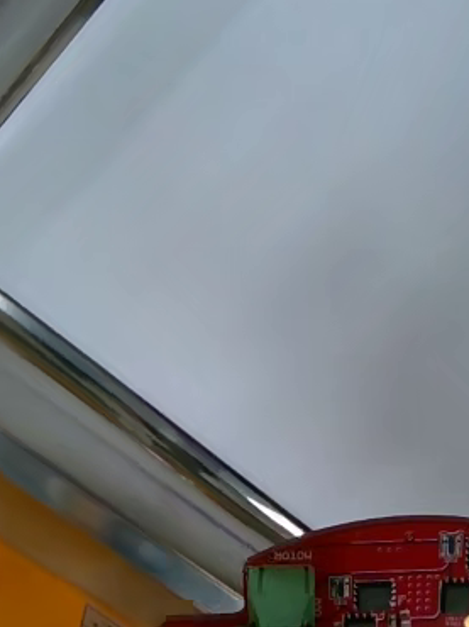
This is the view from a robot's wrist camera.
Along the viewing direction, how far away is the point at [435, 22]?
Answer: 16.3 centimeters
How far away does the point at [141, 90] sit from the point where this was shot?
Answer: 16.8 centimeters
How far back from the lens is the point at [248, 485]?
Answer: 20.5 centimeters
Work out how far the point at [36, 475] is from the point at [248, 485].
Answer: 6.5 centimeters
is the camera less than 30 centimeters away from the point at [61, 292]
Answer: Yep
